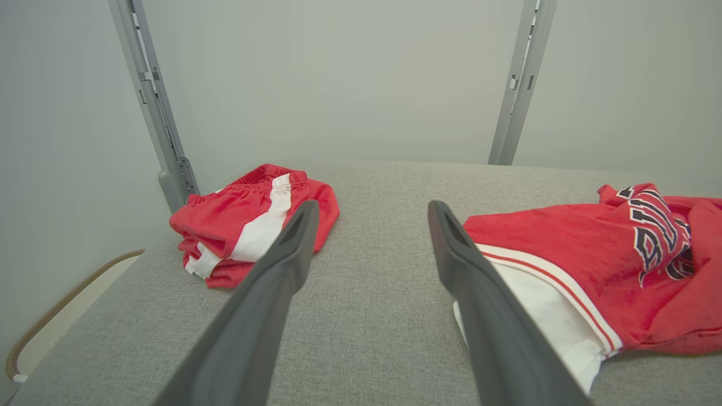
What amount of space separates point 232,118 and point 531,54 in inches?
32.65

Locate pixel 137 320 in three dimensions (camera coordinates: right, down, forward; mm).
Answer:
(-197, 110, 234)

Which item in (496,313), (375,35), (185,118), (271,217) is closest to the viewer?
(496,313)

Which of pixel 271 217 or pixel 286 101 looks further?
pixel 286 101

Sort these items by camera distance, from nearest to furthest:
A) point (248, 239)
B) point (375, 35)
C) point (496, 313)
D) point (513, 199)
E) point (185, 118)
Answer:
1. point (496, 313)
2. point (248, 239)
3. point (513, 199)
4. point (375, 35)
5. point (185, 118)

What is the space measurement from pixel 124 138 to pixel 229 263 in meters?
0.59

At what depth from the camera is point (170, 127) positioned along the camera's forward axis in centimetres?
79.8

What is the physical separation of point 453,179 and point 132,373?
433 mm

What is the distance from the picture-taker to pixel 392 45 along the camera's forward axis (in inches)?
27.10

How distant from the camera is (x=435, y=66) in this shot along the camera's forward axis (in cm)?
70.6

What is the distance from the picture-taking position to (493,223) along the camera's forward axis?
0.925 ft

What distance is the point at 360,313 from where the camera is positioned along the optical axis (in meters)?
0.23

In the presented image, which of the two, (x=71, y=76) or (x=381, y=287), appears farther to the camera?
(x=71, y=76)

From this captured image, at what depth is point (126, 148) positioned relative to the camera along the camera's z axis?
2.048 ft

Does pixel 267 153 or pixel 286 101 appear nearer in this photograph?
pixel 286 101

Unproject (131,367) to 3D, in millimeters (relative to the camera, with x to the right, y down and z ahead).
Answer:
(-175, 132, 200)

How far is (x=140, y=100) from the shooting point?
660 mm

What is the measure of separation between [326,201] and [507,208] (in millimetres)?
238

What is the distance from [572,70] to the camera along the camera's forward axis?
0.69 metres

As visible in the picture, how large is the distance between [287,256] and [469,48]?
2.538 feet

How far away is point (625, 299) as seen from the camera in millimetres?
214

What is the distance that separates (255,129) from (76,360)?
697 mm

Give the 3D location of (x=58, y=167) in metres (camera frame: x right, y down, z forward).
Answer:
(-0.550, -0.052, 0.474)
